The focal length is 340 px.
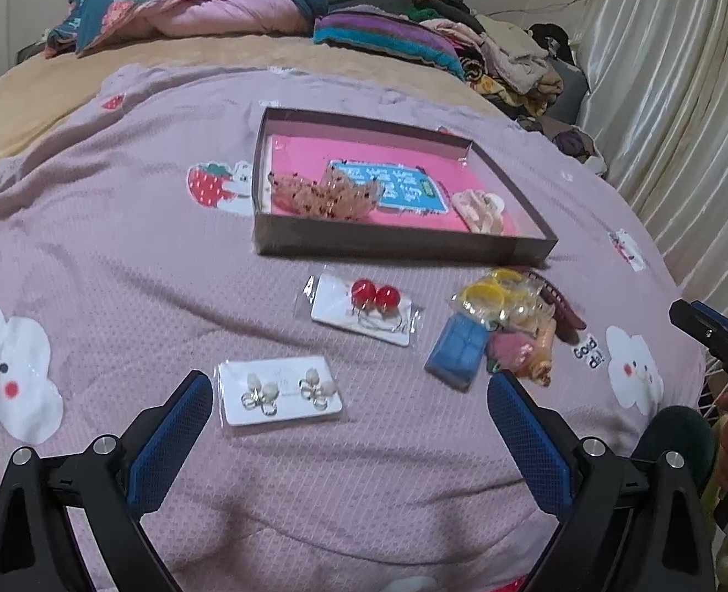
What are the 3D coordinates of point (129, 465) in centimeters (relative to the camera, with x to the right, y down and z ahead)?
(-5.2, 3.9, 5.6)

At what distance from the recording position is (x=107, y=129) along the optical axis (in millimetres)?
280

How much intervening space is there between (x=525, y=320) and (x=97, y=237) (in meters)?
0.367

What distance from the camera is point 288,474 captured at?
0.513ft

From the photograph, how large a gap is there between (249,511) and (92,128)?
44.3cm

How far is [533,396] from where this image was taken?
231 millimetres

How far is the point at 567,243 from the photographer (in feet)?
1.277

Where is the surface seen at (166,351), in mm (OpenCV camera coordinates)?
(-117, 34, 176)

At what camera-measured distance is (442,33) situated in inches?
50.51

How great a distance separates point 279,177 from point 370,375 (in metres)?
0.189

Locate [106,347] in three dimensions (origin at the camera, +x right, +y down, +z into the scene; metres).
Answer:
(-0.158, 0.034, 0.164)

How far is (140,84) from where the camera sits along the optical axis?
1.257 feet

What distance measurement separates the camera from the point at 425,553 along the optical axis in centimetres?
15.0

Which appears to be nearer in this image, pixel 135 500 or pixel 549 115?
pixel 135 500

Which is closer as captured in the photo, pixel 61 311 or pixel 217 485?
pixel 217 485

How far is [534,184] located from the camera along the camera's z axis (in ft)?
1.589

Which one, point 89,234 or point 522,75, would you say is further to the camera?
point 522,75

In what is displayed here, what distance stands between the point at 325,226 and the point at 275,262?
0.046 meters

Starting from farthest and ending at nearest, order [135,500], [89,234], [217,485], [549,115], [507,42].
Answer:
1. [549,115]
2. [507,42]
3. [89,234]
4. [217,485]
5. [135,500]

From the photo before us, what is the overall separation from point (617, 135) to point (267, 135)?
6.162ft

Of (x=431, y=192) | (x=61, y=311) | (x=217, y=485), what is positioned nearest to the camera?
(x=217, y=485)

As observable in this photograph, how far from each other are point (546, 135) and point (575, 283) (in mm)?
1475

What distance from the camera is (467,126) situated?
596 millimetres
